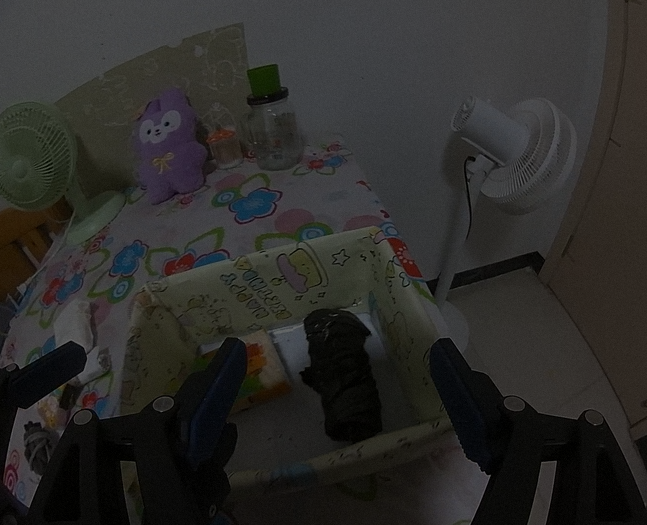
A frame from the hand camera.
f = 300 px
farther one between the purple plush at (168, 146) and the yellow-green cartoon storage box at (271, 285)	purple plush
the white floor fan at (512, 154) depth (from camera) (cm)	51.0
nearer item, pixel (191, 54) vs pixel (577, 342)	pixel (191, 54)
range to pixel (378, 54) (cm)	51.7
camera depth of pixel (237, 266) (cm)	21.5
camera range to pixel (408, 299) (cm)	17.5
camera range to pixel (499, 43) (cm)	49.6
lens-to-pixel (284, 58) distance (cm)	50.0
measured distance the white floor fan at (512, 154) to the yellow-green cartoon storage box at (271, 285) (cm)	56.7
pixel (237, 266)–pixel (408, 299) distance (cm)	12.2
